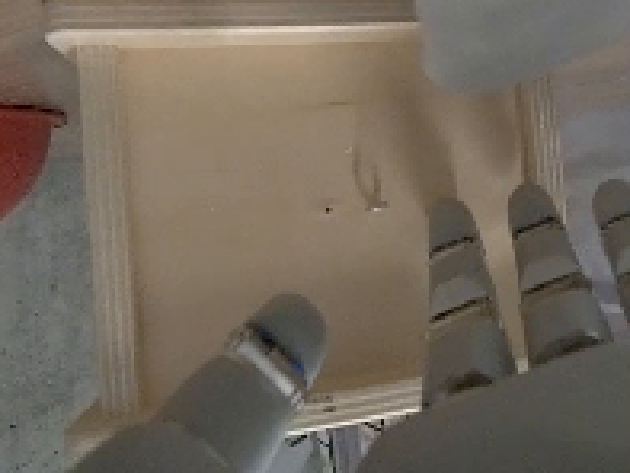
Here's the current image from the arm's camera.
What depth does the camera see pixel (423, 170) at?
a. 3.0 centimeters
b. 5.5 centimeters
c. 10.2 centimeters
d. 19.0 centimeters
d
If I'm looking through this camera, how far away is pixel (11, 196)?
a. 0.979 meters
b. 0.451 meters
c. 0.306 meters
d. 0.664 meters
b
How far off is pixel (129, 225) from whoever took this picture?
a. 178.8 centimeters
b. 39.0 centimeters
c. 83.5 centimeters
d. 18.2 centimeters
d
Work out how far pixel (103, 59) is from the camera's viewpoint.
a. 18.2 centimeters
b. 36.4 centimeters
a
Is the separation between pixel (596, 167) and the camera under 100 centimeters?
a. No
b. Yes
b
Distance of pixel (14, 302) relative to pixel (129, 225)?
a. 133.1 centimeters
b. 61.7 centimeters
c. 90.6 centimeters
c
